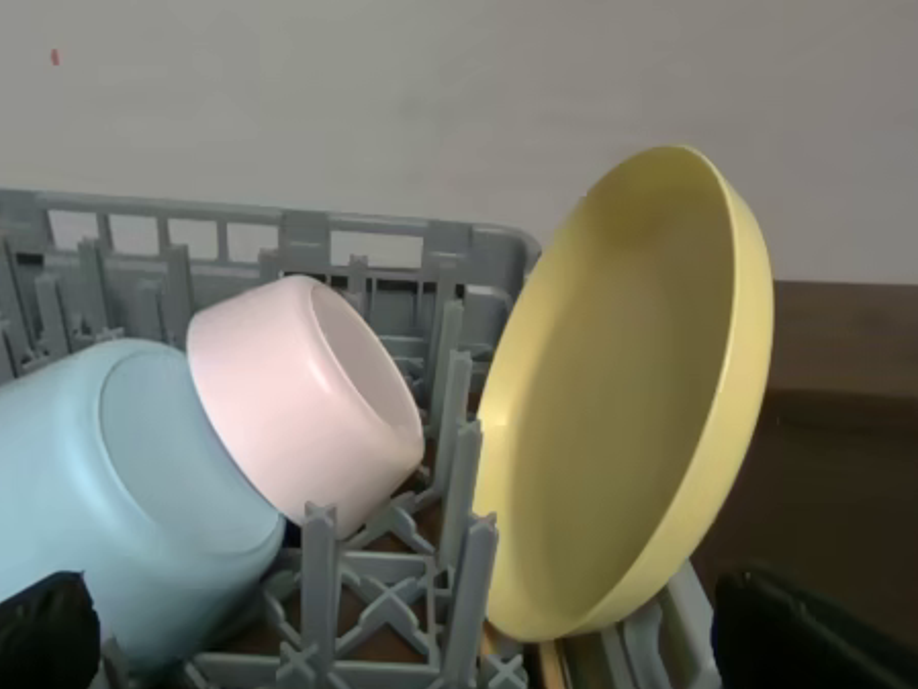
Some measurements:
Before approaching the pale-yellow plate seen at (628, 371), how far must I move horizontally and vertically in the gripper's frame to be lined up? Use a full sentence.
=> The in-plane displacement from the gripper axis to the pale-yellow plate seen at (628, 371) amounts to 9.3 cm to the right and 4.4 cm down.
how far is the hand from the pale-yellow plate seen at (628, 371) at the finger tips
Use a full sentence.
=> The gap between the jaw tips and the pale-yellow plate seen at (628, 371) is about 19.4 cm.
